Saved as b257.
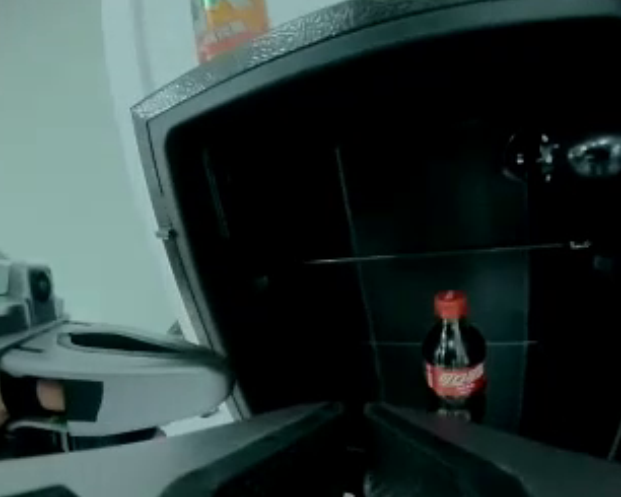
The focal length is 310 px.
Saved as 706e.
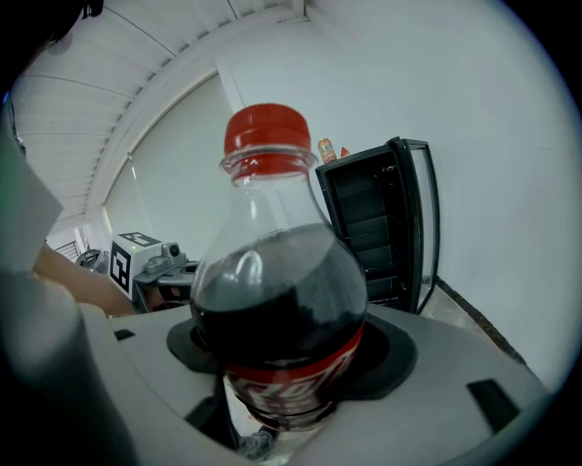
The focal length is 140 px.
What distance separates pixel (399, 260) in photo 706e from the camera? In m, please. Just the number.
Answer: 0.721
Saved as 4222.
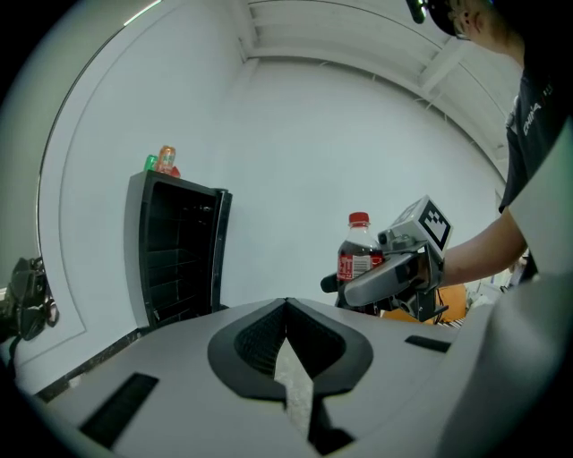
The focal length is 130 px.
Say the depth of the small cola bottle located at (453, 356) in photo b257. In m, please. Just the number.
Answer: 0.252
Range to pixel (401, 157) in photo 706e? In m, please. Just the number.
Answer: 0.429
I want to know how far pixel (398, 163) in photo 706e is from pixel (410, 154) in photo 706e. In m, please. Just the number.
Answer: 0.068
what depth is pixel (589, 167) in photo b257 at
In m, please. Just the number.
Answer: 0.139
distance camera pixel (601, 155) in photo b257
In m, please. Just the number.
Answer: 0.129
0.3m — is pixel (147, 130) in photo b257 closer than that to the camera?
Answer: yes
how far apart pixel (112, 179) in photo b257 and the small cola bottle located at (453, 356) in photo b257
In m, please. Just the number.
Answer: 0.823
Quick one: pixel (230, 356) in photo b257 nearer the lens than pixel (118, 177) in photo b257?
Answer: yes
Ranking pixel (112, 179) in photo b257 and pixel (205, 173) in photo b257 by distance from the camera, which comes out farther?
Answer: pixel (112, 179) in photo b257
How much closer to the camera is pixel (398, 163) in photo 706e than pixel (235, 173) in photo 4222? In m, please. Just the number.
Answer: 0.501
